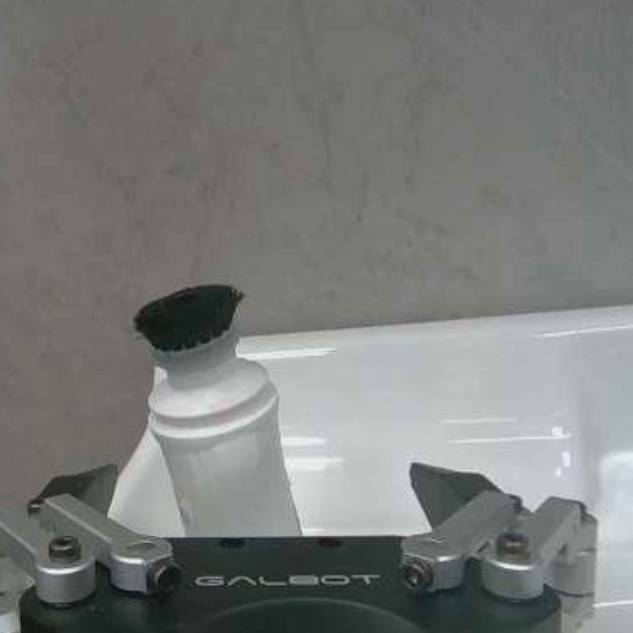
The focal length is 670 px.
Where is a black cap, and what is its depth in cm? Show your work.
Position in the image: (188, 317)
Opposite edges: (142, 333), (241, 300)
Size in pixels = √((241 − 142)² + (333 − 300)²) = 104 px
Real size ≈ 3.0 cm
Distance from the camera = focal length × real size ÷ size in pixels = 670 × 3.0 ÷ 104 = 19.3 cm
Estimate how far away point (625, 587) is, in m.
0.25
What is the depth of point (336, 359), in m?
0.35
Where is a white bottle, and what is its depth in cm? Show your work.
Position in the image: (215, 427)
Opposite edges: (150, 426), (278, 405)
Size in pixels = √((278 − 150)² + (426 − 405)²) = 130 px
Real size ≈ 3.7 cm
Distance from the camera = focal length × real size ÷ size in pixels = 670 × 3.7 ÷ 130 = 19.1 cm
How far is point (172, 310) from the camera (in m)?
0.19
